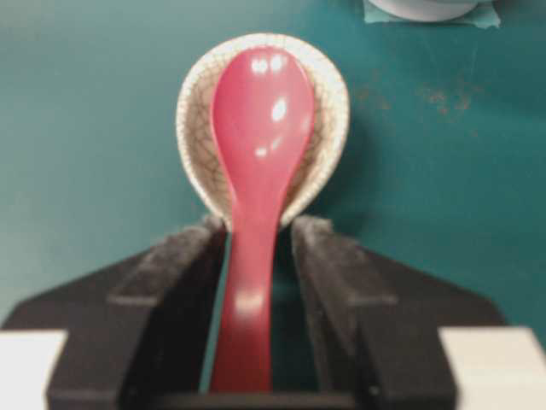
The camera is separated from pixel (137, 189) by twenty-two centimetres.
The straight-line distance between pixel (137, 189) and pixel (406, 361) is sixteen centimetres.
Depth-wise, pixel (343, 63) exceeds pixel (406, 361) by eighteen centimetres.
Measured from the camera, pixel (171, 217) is twenty-one centimetres away.
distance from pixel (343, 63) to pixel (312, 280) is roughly fifteen centimetres
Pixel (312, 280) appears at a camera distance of fourteen centimetres.
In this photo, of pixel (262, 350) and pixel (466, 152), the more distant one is pixel (466, 152).
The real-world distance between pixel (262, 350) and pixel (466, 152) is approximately thirteen centimetres.
